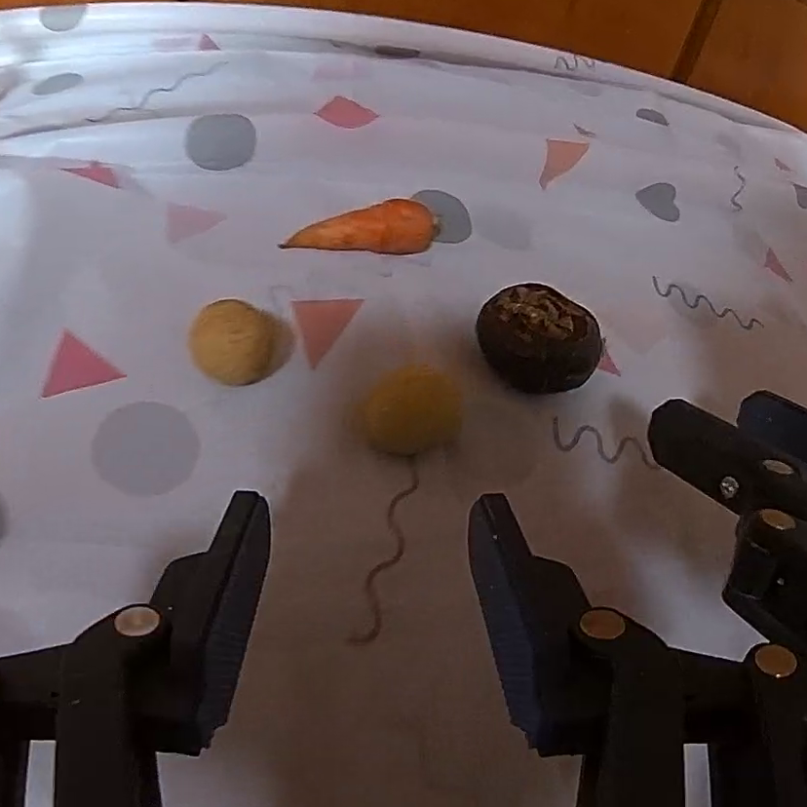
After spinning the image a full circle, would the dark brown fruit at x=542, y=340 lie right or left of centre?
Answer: right
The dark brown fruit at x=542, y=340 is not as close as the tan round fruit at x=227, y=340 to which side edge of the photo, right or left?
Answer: left
